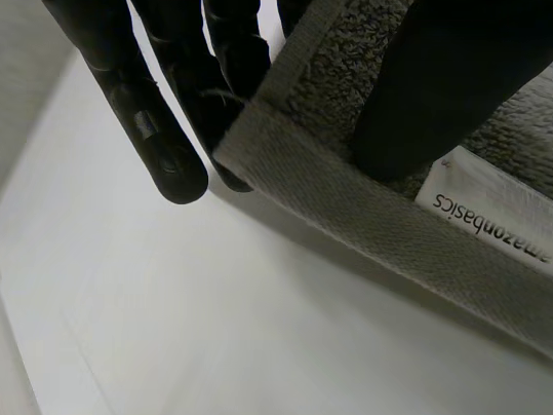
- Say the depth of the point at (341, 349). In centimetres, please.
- 20.0 centimetres
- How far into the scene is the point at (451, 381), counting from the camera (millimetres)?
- 166 millimetres
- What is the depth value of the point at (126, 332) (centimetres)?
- 31.7 centimetres
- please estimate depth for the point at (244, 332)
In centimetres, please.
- 24.1 centimetres
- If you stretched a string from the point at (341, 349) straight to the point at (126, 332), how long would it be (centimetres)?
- 19.0 centimetres
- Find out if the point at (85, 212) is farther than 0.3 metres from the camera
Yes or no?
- yes
